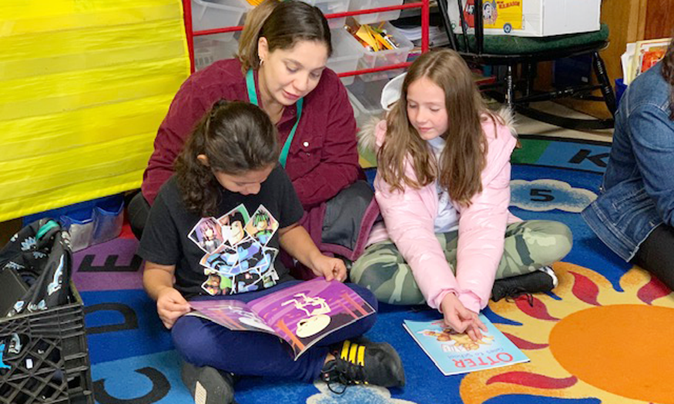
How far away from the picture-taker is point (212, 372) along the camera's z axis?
1.43m

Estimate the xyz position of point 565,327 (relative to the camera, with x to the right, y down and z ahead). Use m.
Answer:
(0.49, 0.27, 1.70)

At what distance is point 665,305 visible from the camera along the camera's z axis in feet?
5.82

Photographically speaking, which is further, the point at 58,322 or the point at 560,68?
the point at 560,68

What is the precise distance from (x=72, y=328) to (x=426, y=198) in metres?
0.87

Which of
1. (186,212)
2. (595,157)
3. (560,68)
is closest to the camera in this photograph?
(186,212)

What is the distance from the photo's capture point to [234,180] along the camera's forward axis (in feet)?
4.65

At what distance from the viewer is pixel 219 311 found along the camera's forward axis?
141 cm

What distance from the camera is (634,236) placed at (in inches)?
75.3

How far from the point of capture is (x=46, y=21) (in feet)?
6.16

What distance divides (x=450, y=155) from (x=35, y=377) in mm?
981

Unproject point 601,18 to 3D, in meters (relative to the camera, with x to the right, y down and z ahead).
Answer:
(1.07, -0.75, 3.22)

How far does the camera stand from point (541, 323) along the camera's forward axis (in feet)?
5.63

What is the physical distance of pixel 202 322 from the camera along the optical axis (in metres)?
1.44

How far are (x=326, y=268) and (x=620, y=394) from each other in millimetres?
594

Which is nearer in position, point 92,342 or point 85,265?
point 92,342

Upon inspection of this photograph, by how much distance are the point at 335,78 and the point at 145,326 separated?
2.41 ft

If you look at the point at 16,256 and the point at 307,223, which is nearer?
the point at 16,256

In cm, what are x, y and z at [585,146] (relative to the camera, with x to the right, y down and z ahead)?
(88, -20, 280)

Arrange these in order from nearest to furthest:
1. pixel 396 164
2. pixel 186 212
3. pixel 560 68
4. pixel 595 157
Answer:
pixel 186 212, pixel 396 164, pixel 595 157, pixel 560 68

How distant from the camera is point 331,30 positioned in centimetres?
256

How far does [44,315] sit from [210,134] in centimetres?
41

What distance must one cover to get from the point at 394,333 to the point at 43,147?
98 centimetres
